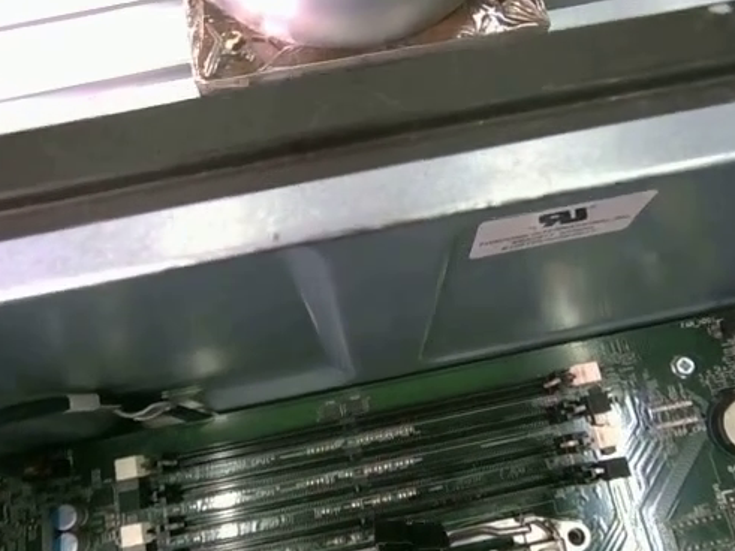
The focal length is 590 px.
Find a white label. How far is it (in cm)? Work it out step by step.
Position in the image: (517, 232)
Edges: (475, 241), (642, 208)
Size in pixels = √((642 - 475)² + (241 - 208)²) = 170 px
Actual size ≈ 3.0 cm
Distance from the camera = focal length · actual size / size in pixels = 590 · 3.0 / 170 = 10.4 cm
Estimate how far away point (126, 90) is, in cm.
27.0
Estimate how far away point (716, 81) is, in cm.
6.5
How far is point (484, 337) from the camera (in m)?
0.178
